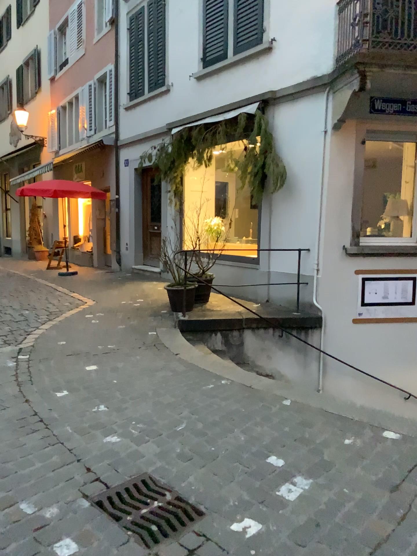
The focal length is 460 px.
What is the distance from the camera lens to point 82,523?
2.13m

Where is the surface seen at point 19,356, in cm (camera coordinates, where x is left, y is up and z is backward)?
(182, -82, -445)

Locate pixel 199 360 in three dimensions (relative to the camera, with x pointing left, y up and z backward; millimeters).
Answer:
(75, -852, -4418)

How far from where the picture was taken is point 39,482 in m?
2.42

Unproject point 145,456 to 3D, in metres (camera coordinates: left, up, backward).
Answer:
(0.37, -1.09, -2.71)

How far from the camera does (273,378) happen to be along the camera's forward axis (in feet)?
12.9

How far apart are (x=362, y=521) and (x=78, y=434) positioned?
175cm

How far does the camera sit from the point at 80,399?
3.47m

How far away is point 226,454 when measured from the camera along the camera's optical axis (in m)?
2.73

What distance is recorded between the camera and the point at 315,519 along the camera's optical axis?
7.11ft

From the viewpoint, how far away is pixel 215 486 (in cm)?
244

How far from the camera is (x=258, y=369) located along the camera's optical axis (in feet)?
13.7

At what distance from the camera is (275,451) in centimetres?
274

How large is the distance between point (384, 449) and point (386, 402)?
65 centimetres

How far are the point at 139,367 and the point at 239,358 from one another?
38.3 inches

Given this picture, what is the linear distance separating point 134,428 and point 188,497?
0.79m
